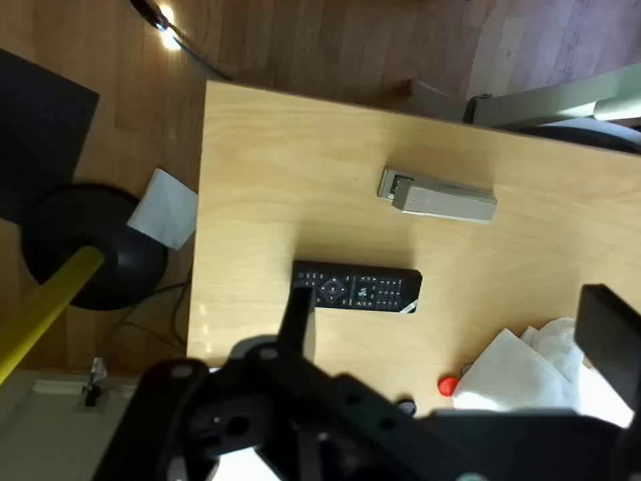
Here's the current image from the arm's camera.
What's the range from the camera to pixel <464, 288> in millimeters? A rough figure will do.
Around 630 mm.
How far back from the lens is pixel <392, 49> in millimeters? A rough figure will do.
Around 1238 mm.
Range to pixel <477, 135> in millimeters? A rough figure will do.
Around 560 mm.
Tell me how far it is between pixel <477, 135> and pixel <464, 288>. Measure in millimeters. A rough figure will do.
Around 198 mm.
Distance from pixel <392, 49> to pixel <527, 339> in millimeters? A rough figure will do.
Around 860 mm.
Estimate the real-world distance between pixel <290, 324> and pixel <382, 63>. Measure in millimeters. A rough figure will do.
Around 1225 mm.
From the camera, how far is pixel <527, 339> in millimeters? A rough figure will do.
Around 651 mm.
